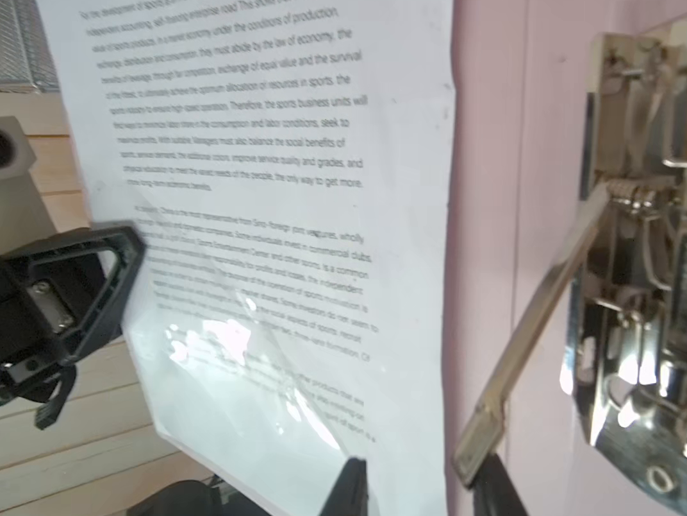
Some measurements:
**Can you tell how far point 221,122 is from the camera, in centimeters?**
18.0 centimeters.

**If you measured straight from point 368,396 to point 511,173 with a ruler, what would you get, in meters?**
0.099 meters.

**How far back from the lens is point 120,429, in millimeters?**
734 millimeters.

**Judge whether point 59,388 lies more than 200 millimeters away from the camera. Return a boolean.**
True

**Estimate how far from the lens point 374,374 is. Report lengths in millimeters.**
165 millimeters.

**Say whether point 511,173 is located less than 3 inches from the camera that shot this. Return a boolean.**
False

